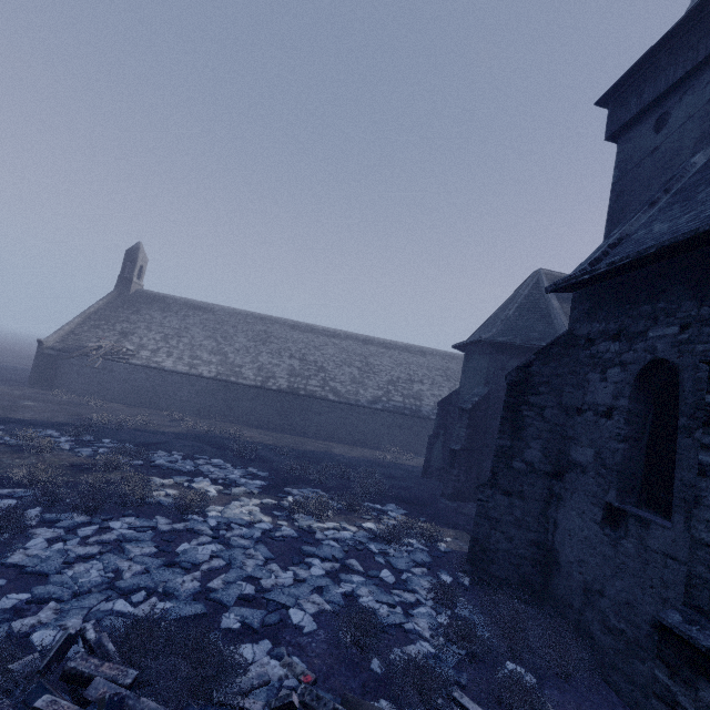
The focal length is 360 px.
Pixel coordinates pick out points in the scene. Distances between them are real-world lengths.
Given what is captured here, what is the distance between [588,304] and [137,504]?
11.9m

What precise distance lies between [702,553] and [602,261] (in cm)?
644

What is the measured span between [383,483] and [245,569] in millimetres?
8629

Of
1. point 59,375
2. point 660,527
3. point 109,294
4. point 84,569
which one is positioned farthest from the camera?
point 109,294

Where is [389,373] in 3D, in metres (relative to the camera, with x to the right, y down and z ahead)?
(2.94, 1.54, 29.91)

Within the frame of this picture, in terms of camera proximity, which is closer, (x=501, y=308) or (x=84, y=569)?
(x=84, y=569)

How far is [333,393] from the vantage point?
2655cm

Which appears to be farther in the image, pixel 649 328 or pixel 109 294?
pixel 109 294

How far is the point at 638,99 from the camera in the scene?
1095 cm

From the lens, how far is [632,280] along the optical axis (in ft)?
22.7

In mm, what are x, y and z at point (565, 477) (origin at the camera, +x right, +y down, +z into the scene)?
(4506, 2628, 7609)

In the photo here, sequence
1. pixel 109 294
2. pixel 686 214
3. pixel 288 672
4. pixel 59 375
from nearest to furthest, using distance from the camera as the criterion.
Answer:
pixel 288 672, pixel 686 214, pixel 59 375, pixel 109 294

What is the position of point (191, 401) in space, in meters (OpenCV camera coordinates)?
(-11.60, 3.26, 25.17)

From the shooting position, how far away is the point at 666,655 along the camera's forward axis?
366cm

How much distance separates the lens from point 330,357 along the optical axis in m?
29.9

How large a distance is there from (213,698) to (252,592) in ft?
7.31

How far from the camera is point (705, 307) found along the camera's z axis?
17.9 feet

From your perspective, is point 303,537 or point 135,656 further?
point 303,537

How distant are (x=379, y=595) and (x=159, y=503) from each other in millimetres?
6188

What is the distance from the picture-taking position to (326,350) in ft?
101

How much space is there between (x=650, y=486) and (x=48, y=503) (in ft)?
39.8

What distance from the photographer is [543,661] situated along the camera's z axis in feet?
18.4

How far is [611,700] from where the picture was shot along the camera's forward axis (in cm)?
546
